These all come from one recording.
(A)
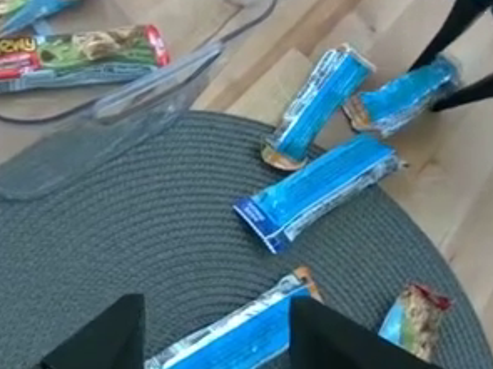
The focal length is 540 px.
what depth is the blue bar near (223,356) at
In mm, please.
285

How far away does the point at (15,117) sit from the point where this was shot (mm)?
310

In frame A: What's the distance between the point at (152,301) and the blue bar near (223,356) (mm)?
50

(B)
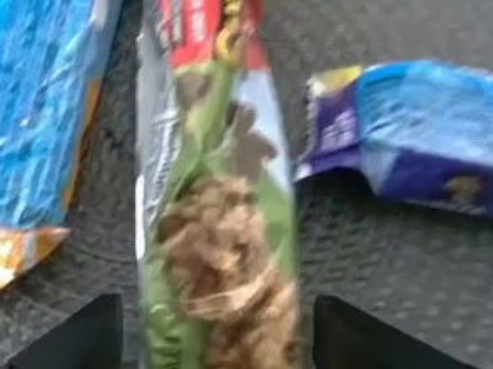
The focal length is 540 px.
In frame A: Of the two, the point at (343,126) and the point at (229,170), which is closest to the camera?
point at (229,170)

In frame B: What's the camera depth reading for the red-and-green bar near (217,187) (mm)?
107

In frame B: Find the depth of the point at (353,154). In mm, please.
116

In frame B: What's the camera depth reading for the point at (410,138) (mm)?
113

